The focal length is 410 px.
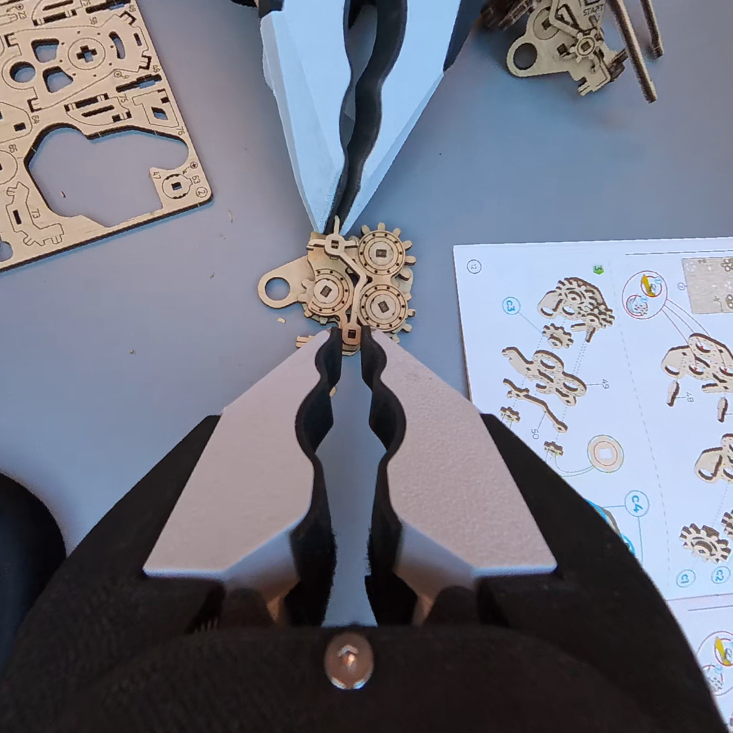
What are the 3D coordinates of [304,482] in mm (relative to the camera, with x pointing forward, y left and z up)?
(78, 12, -22)

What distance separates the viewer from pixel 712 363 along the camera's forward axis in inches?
7.30

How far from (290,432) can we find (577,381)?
0.451ft

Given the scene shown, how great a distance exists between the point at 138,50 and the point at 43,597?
216mm

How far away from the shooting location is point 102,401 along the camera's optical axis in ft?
0.523

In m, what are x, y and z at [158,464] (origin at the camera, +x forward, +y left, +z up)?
(0.082, 0.042, -0.020)

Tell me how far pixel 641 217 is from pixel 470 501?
0.185 m

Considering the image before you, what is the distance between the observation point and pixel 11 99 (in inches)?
6.74

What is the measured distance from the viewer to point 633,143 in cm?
20.0

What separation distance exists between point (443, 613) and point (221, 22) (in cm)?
24.3

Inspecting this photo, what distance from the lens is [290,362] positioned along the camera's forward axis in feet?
0.374

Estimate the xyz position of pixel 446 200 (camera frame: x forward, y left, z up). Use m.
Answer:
(0.187, -0.035, 0.074)

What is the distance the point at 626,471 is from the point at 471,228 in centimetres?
12.1

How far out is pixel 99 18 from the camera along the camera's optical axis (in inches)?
7.12

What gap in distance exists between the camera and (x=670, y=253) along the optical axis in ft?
0.634

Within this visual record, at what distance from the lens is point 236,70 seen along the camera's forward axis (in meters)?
0.186

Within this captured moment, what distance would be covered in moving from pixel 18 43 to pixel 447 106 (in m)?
0.187

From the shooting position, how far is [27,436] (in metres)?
0.155
